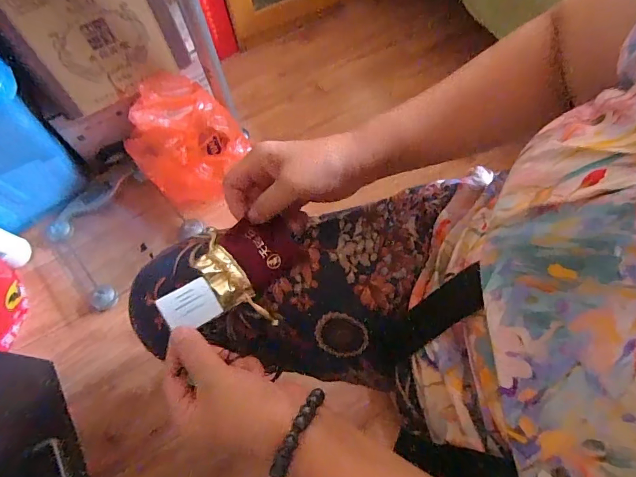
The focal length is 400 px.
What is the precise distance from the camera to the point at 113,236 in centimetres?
93.3

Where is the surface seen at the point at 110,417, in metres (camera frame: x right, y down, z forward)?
(-0.393, 0.338, 0.758)

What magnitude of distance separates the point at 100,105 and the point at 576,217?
2.845 ft

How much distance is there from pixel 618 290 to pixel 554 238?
40mm

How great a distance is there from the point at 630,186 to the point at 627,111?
4.2 centimetres

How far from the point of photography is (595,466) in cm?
20.1

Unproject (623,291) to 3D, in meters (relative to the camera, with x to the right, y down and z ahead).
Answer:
(0.154, 0.027, 0.203)

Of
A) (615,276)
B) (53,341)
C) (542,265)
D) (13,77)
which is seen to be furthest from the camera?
(53,341)

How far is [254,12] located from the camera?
1.084 meters

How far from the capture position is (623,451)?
187 millimetres

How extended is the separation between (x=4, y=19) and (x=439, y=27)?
1009 millimetres

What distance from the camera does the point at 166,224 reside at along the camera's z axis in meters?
0.930

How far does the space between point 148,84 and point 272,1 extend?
47.6 centimetres

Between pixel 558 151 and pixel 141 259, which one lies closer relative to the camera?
pixel 558 151

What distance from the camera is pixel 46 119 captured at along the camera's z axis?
2.648ft

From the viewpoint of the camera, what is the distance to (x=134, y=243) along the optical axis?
906mm

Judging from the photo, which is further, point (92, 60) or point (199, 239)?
point (92, 60)

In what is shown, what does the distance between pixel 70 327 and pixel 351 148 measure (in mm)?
801

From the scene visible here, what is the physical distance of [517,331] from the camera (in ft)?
0.820

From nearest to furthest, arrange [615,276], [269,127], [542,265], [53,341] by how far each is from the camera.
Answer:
[615,276] < [542,265] < [53,341] < [269,127]

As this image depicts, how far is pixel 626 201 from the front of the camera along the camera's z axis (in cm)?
19.5

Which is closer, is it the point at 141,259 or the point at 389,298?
the point at 389,298

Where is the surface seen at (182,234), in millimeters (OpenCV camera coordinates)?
(-302, -10, 894)
